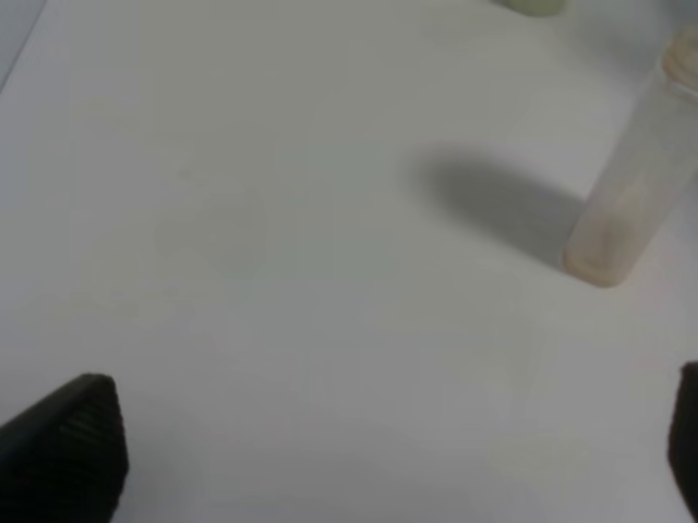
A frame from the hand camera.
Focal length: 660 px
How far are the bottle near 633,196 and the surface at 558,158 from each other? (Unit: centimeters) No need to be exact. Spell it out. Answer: Twelve centimetres
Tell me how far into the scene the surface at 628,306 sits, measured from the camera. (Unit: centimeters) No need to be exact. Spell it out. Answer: Forty centimetres
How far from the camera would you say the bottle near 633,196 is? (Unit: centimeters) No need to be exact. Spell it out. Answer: Thirty-five centimetres
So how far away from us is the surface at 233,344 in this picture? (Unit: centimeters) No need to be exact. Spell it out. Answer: Thirty-six centimetres
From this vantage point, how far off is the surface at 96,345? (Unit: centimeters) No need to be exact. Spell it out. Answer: Thirty-six centimetres
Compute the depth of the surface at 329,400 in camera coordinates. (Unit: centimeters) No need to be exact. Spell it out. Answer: Thirty-five centimetres
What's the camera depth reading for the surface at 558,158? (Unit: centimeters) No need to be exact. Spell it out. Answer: Forty-six centimetres
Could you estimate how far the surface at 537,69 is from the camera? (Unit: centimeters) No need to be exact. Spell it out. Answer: Fifty-two centimetres
